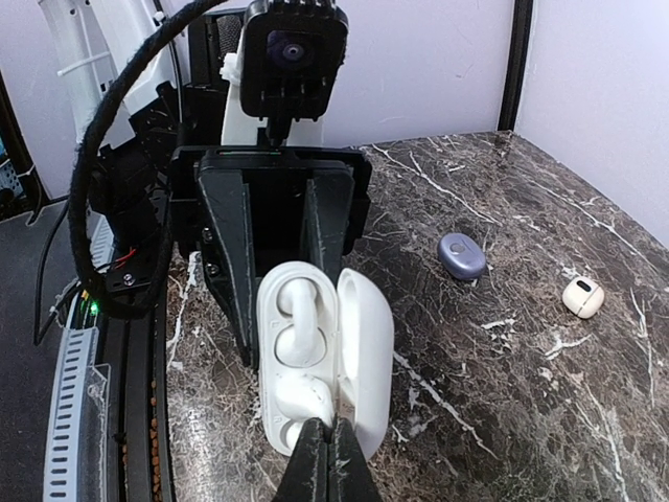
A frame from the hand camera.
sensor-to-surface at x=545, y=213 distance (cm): 45.8
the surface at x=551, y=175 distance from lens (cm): 55.0
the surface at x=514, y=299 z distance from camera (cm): 34.3
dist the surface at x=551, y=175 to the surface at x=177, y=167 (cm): 62.8
